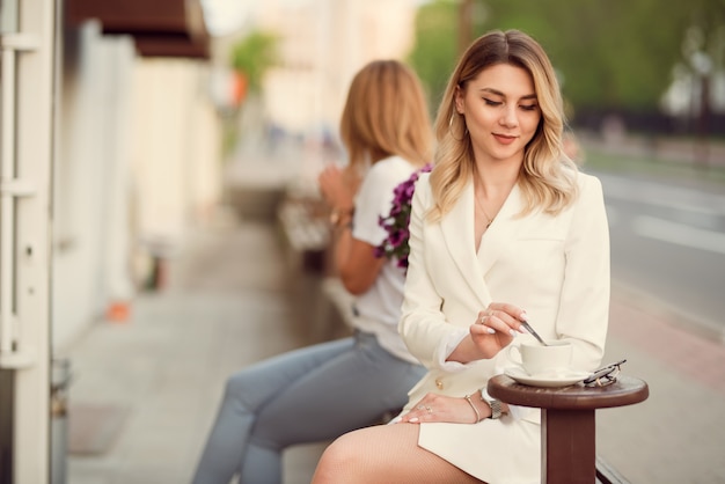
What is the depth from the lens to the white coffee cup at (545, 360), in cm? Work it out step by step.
Edges: (519, 359), (572, 356)
Actual size across the view ≈ 10.1 cm
Size in the image = √((572 - 519)² + (359 - 356)²) = 53 px
Focal length ≈ 1200 px
Depth = focal length · actual size / size in the image = 1200 · 10.1 / 53 = 228.7 cm
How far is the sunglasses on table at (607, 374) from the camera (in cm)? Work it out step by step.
Edges: (582, 381), (626, 361)
Actual size across the view ≈ 9.6 cm
Size in the image = √((626 - 582)² + (381 - 361)²) = 48 px
Depth = focal length · actual size / size in the image = 1200 · 9.6 / 48 = 240.0 cm
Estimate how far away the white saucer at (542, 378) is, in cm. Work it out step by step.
Edges: (503, 372), (586, 378)
Actual size across the view ≈ 15.9 cm
Size in the image = √((586 - 503)² + (378 - 372)²) = 83 px
Depth = focal length · actual size / size in the image = 1200 · 15.9 / 83 = 229.9 cm
